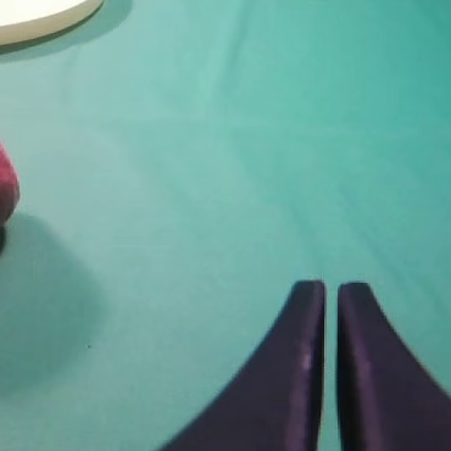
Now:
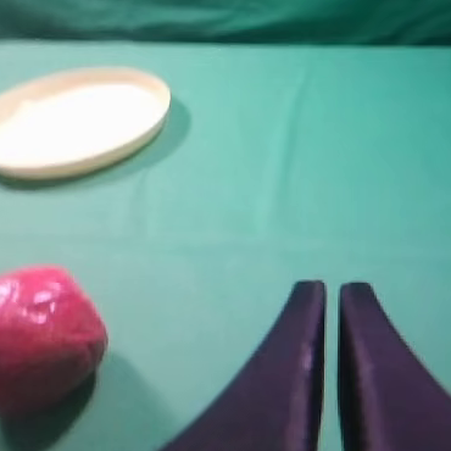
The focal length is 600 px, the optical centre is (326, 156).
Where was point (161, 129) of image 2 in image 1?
[98, 8]
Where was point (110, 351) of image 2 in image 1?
[23, 208]
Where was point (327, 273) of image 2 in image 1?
[273, 153]
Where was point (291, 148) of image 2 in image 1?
[242, 33]
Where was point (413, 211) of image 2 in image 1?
[369, 95]
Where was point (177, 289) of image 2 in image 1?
[105, 156]
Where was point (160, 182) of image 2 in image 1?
[94, 56]
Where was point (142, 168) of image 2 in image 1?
[74, 43]
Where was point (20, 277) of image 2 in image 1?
out of view
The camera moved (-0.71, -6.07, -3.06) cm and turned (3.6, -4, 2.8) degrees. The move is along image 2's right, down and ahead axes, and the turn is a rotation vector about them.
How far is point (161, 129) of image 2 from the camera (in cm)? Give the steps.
Match in image 1: (98, 8)
Lens distortion: small
Without the rotation = (98, 8) rotated by (-3.6, 4, -2.8) degrees = (142, 60)
Parallax in y = 60 - 129 = -69 px
Pixels from centre = 60 - 156 = -96 px
Depth = (focal length × move down - pixels from centre × move ahead) / parallax = (600 × (-6.07) - (-96) × (-3.06)) / (-69) = (-3642 - 293.76) / (-69) = -3935.76 / (-69) = 57.0 cm
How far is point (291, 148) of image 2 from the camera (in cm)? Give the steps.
Match in image 1: (242, 33)
Lens distortion: small
Without the rotation = (242, 33) rotated by (-3.6, 4, -2.8) degrees = (280, 76)
Parallax in y = 76 - 148 = -72 px
Pixels from centre = 76 - 156 = -80 px
Depth = (focal length × move down - pixels from centre × move ahead) / parallax = (600 × (-6.07) - (-80) × (-3.06)) / (-72) = (-3642 - 244.8) / (-72) = -3886.8 / (-72) = 54.0 cm
